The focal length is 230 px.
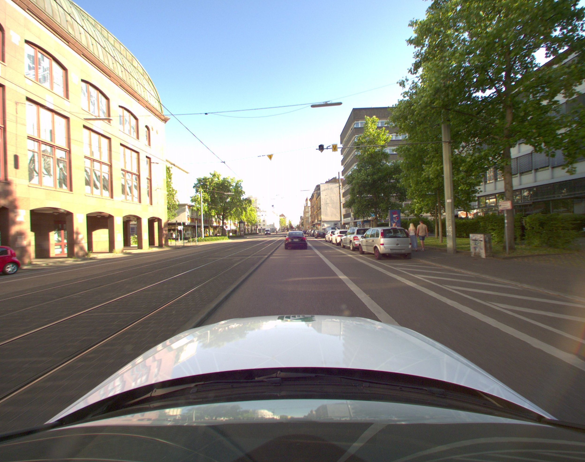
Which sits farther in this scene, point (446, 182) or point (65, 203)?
point (65, 203)

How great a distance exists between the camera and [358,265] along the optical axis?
952 cm

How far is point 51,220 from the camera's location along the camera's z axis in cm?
1815

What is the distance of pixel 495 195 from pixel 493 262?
81.5ft

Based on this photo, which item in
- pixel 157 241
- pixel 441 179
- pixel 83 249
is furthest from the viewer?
pixel 157 241

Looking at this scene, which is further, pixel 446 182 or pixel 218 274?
pixel 446 182

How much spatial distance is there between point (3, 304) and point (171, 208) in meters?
44.6

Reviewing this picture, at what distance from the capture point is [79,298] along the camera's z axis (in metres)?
5.91

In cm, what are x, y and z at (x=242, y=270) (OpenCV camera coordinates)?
(-189, 150, 869)

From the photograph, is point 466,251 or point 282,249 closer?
point 466,251

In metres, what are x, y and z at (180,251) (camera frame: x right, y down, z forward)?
(-10.91, 1.98, 22.11)

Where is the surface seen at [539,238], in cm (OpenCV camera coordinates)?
(1209, 38, 1109)

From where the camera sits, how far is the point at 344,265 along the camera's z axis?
382 inches

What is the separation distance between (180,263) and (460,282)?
1188 cm

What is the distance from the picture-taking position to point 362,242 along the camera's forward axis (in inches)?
537

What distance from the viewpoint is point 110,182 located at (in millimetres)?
20477

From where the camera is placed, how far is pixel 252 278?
7.64 metres

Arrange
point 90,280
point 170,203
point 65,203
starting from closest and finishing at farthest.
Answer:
point 90,280 → point 65,203 → point 170,203

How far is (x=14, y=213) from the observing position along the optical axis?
13329mm

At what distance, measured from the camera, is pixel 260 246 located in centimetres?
2146

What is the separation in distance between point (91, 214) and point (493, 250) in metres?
29.5

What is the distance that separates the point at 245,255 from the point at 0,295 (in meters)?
9.51

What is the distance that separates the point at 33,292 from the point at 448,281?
1231 cm
